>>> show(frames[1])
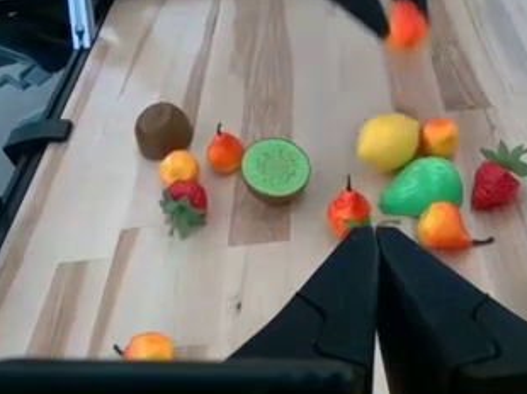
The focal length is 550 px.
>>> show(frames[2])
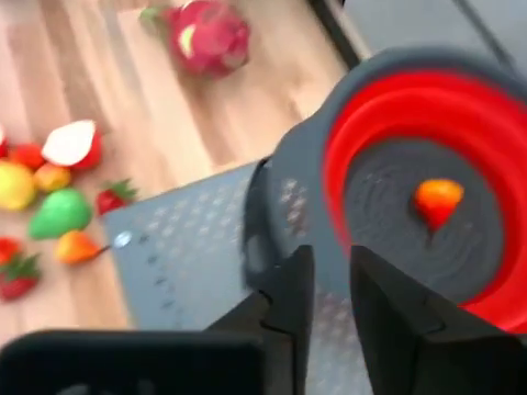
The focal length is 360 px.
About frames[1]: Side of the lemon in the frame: right.
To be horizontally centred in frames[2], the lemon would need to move right.
